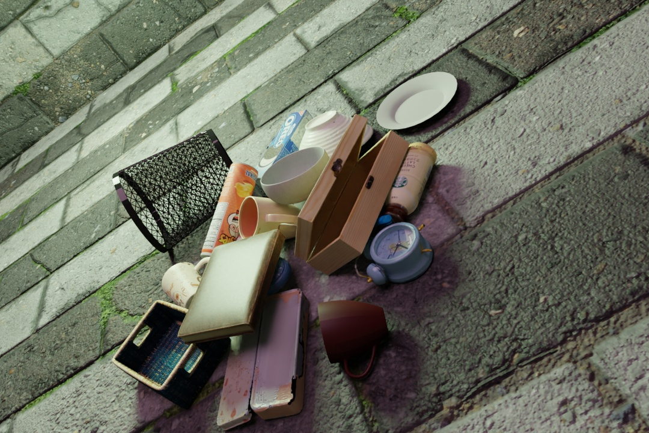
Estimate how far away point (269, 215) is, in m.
0.994
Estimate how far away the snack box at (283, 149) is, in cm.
126.8
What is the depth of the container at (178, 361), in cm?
98.7
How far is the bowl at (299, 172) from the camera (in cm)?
101.9
